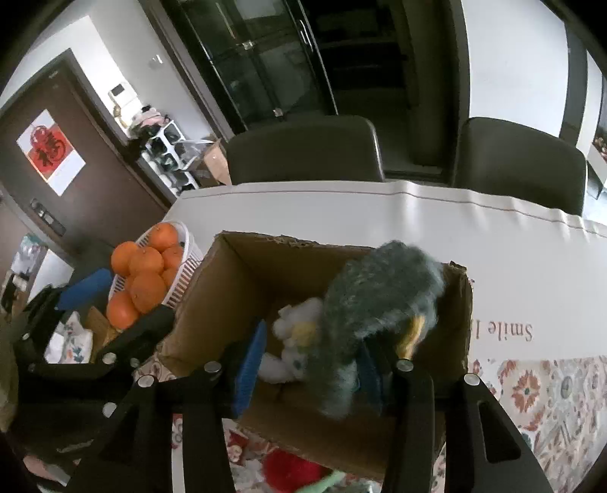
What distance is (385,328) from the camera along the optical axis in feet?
0.31

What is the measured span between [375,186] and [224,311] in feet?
1.11

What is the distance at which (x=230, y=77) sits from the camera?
107.2cm

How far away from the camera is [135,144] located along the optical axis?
123.1cm

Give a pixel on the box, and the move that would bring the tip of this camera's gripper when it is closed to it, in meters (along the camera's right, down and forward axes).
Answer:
[243, 273], offset (-0.077, -0.022, 0.142)

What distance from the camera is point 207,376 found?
0.231ft

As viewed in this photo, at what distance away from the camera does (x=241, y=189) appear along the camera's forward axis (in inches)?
21.21

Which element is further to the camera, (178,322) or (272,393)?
(272,393)

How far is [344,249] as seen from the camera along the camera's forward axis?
17.7 cm

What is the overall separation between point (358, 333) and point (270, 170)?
486 millimetres

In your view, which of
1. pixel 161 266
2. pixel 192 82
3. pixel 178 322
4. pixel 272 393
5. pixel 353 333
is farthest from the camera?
pixel 192 82

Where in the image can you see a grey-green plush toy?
[372,303]

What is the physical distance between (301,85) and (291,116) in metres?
0.24

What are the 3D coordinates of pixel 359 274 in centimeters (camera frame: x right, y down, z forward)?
(2.9, 0.7, 12.5)

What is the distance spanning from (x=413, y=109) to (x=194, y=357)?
4.946ft

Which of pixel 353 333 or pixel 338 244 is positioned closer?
pixel 353 333

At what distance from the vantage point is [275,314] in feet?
1.05

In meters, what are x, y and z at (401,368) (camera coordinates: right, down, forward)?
(0.033, 0.038, 0.072)

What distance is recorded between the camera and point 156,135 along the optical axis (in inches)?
47.54
